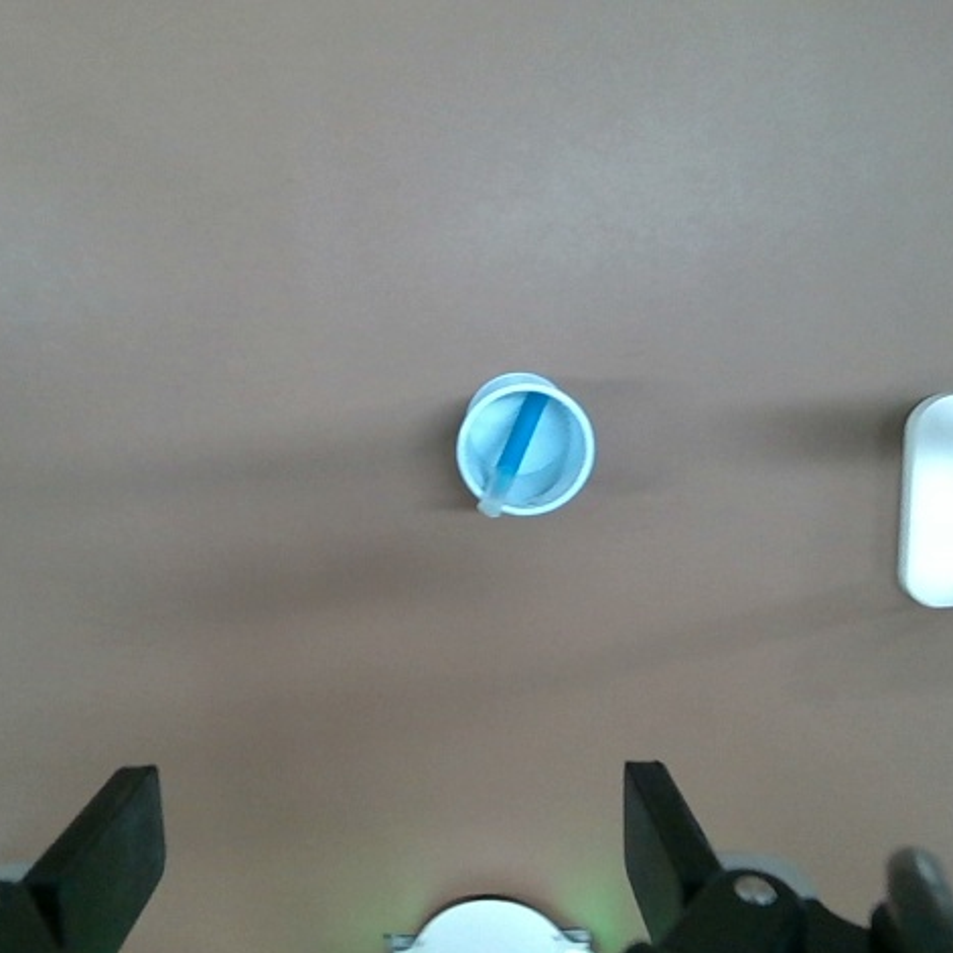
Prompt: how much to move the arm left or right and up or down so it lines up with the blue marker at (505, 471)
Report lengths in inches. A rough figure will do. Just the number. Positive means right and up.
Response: (2, 1)

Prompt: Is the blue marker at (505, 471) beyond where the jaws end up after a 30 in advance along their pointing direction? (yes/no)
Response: no

